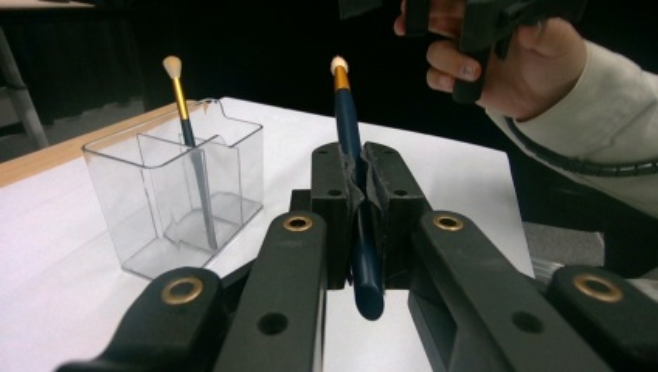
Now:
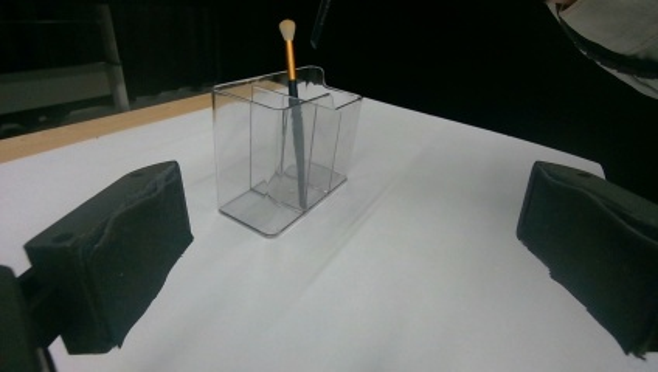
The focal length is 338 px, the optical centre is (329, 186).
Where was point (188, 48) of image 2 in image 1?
[107, 62]
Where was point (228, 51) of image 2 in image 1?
[149, 65]
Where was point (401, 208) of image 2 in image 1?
hidden
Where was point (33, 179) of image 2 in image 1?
out of view
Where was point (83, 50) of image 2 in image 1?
out of view
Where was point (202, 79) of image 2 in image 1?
[129, 93]
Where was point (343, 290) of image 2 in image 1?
hidden
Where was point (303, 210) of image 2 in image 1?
[214, 250]
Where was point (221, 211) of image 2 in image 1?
[123, 268]
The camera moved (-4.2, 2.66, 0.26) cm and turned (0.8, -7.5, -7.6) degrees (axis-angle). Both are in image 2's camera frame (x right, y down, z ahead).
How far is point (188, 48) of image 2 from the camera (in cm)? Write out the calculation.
Same point in image 1: (107, 62)
Lens distortion: small
Without the rotation = (107, 62) rotated by (-0.8, 7.5, 7.6) degrees = (183, 52)
Shift in x = 183 − 188 = -5 px, too small to triangulate
Depth by eye ≈ 230.9 cm
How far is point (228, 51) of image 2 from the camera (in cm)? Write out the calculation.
Same point in image 1: (149, 65)
Lens distortion: small
Without the rotation = (149, 65) rotated by (-0.8, 7.5, 7.6) degrees = (219, 58)
Shift in x = 219 − 228 = -9 px, too small to triangulate
Depth by eye ≈ 137.6 cm
